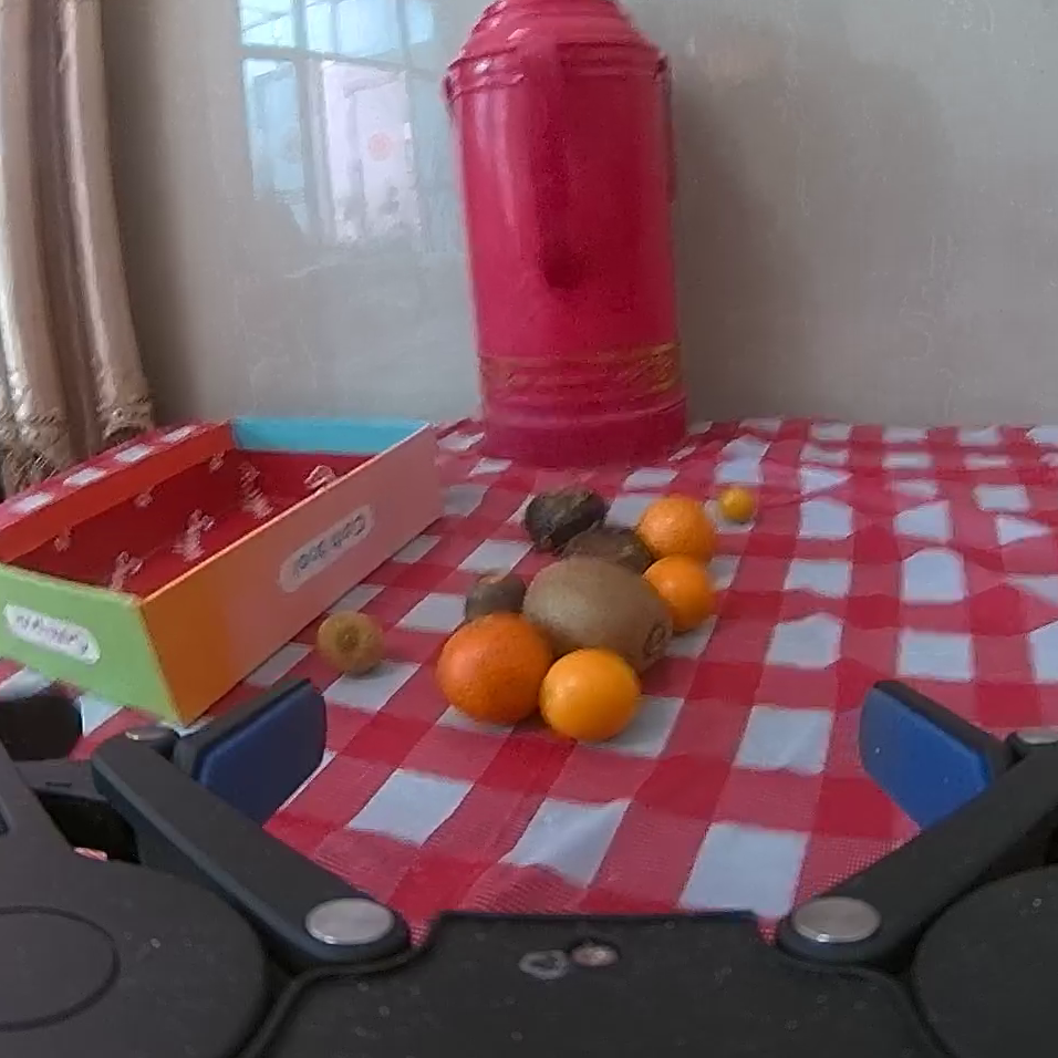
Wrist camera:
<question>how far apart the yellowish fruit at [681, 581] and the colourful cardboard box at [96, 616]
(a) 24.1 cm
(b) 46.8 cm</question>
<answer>a</answer>
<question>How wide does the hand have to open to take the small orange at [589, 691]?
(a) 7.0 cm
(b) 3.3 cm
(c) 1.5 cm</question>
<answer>b</answer>
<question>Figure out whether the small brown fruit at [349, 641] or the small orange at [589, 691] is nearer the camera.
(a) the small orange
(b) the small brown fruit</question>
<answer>a</answer>
